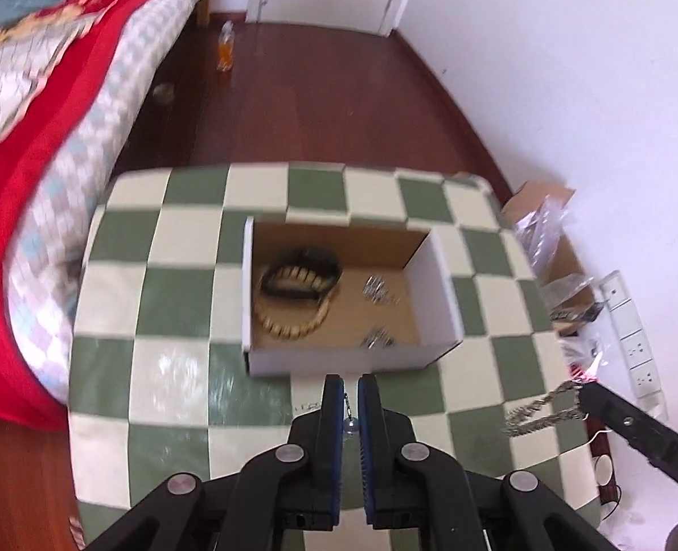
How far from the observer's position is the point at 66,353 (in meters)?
0.282

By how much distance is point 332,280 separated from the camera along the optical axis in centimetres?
33.3

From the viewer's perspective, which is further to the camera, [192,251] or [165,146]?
[165,146]

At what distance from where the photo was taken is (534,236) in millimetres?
897

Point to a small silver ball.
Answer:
(349, 423)

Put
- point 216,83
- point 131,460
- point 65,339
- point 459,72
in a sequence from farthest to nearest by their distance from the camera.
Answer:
point 459,72, point 216,83, point 65,339, point 131,460

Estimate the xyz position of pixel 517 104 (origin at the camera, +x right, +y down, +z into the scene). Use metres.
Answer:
(0.646, -0.635, 1.045)

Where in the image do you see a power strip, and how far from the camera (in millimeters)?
(636, 333), 661 millimeters

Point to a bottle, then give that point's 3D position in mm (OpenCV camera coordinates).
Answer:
(226, 49), at (-486, -975, 1213)

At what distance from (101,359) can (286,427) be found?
184 millimetres

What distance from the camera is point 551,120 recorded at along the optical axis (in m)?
0.906

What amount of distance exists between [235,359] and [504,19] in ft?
4.919

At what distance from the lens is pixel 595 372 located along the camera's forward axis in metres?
0.615

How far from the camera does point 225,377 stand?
0.286 metres

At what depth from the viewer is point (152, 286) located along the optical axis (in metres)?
0.310

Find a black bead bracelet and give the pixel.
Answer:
(301, 260)

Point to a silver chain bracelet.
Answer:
[539,413]

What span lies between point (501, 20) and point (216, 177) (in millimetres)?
1353

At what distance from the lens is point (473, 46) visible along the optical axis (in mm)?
1218

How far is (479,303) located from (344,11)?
2.144 meters

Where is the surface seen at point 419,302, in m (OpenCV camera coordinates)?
(0.082, 0.027, 0.348)

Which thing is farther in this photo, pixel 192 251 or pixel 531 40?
pixel 531 40

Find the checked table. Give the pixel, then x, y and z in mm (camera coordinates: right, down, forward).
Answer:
(163, 373), at (-156, 85, 272)
